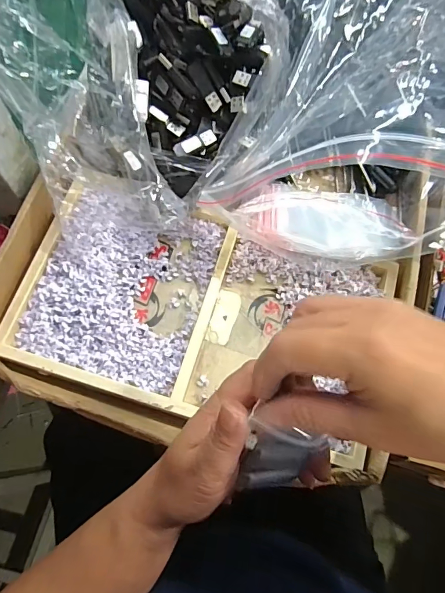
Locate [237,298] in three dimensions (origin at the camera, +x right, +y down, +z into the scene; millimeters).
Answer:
(14, 3, 383)

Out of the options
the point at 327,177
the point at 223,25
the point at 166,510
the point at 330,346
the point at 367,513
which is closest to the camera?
the point at 330,346

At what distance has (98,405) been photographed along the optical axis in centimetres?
32.2

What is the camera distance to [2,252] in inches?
12.88

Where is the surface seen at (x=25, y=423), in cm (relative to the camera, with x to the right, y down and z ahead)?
(-51.8, 33.4, 102.5)

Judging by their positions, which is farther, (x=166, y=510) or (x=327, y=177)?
(x=327, y=177)

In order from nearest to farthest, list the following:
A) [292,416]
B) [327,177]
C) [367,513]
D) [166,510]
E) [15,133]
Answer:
1. [292,416]
2. [166,510]
3. [15,133]
4. [327,177]
5. [367,513]

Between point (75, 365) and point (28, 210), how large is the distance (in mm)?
139

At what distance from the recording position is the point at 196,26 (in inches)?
14.49

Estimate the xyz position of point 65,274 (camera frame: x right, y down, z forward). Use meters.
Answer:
(-0.141, -0.019, 0.356)

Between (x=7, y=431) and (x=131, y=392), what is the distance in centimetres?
87.3

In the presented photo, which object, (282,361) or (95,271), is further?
(95,271)

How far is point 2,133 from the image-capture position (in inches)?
12.23

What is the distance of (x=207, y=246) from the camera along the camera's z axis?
15.28 inches

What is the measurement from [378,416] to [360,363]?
0.025 meters

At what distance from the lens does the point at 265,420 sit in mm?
198

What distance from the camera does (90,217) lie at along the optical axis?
1.244 feet

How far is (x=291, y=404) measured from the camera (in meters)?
0.192

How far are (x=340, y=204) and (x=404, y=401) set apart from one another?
266mm

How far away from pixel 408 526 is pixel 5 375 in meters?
1.284

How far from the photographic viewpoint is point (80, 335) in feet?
1.139

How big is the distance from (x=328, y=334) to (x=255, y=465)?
0.349 feet

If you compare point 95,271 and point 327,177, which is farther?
point 327,177
